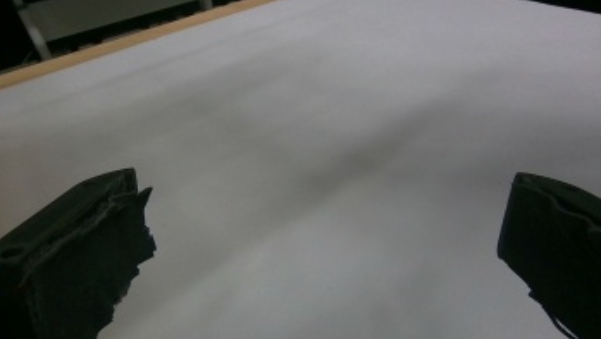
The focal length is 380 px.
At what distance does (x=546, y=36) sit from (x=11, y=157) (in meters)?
0.53

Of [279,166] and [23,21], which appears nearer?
[279,166]

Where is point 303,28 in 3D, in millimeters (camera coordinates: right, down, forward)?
(4, -174, 462)

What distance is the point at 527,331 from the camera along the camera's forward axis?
17.5cm

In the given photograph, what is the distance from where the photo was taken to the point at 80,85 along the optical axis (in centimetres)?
37.9

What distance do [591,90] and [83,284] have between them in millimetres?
399

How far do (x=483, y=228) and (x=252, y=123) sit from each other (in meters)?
0.19

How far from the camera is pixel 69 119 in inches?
12.94

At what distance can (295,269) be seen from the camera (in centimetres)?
20.4

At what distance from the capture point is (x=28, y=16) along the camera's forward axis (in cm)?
145.3

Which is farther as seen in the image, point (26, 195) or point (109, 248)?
point (26, 195)

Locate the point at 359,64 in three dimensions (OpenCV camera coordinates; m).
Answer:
(0.059, -0.107, 0.382)

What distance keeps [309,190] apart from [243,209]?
0.04m

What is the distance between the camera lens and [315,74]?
0.37 metres

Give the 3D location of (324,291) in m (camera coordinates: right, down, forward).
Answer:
(0.012, 0.063, 0.193)

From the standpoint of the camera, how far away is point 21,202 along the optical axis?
0.825ft

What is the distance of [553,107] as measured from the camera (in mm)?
311

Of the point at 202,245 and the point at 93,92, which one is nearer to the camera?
the point at 202,245

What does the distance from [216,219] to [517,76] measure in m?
0.30

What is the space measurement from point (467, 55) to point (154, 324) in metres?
0.37

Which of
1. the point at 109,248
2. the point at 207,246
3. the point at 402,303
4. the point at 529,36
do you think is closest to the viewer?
the point at 109,248

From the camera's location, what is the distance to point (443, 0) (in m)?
0.51

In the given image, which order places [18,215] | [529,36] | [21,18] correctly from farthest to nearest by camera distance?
[21,18], [529,36], [18,215]
